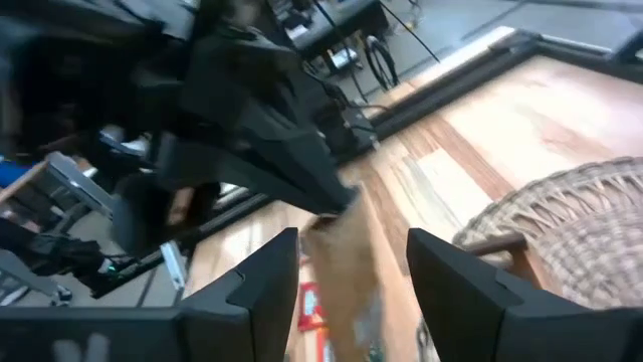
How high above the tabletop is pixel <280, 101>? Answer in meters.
~0.273 meters
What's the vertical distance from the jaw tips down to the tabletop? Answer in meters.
~0.242 meters
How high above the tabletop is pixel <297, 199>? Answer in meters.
~0.245 meters
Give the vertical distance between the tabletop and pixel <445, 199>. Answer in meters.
~0.000 meters
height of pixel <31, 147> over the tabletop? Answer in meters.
~0.316 meters
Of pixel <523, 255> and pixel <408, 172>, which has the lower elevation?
pixel <408, 172>
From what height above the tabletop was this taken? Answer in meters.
~0.319 meters
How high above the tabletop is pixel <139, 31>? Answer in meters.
~0.325 meters
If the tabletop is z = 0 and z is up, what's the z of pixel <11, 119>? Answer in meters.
~0.325 meters
